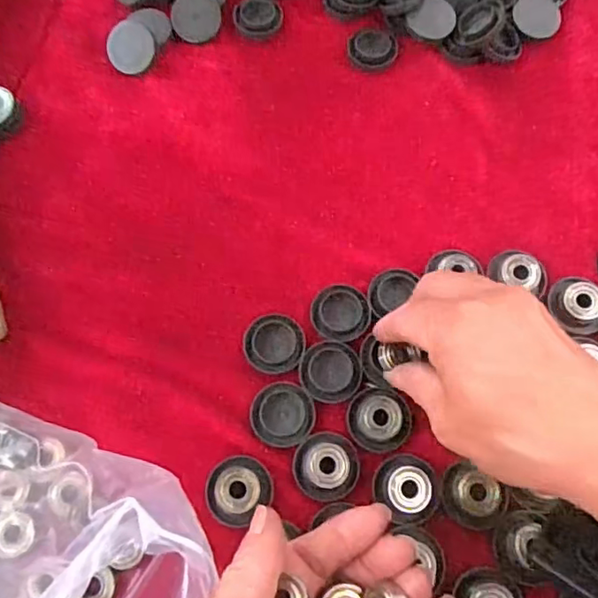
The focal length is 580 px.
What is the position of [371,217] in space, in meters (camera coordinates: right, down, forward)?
(0.044, -0.050, 0.349)

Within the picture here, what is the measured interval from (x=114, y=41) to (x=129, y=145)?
7.1 cm

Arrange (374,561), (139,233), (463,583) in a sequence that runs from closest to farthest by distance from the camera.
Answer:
1. (374,561)
2. (463,583)
3. (139,233)

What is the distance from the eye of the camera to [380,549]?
8.89 inches

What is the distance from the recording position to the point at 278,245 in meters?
0.344

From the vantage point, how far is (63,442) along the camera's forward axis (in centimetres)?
29.2

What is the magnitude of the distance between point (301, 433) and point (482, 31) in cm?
27.7

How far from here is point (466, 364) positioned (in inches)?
8.62

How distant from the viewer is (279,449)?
0.296 metres

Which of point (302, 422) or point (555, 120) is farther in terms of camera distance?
point (555, 120)

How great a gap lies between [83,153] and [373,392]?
230mm

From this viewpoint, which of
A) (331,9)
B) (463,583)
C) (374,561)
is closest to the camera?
(374,561)

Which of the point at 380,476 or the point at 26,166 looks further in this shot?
the point at 26,166

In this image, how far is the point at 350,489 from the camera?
0.288m

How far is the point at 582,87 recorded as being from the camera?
38.2 centimetres

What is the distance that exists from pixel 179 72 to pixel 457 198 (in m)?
0.198

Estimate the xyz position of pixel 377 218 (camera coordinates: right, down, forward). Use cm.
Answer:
(4.8, -4.9, 34.9)

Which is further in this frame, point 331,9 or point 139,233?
point 331,9

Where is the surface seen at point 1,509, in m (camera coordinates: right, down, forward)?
(-0.144, 0.102, 0.279)

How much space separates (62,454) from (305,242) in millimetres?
175

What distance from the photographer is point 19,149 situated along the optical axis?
356 millimetres

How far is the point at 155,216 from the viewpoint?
352 mm

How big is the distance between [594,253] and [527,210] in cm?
4.5
